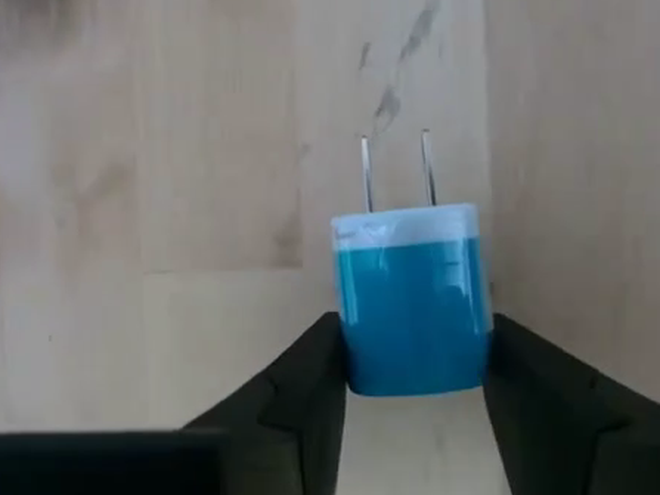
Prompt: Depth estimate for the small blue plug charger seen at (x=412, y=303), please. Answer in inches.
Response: 3.5 inches

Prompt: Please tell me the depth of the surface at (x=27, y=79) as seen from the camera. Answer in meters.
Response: 0.144 meters

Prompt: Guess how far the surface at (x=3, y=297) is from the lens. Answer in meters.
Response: 0.149 meters

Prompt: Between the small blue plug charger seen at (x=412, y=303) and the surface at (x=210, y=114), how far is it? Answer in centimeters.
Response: 7.7 centimeters

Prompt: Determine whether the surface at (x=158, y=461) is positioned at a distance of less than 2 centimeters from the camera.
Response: no

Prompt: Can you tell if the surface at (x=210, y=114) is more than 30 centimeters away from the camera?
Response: no

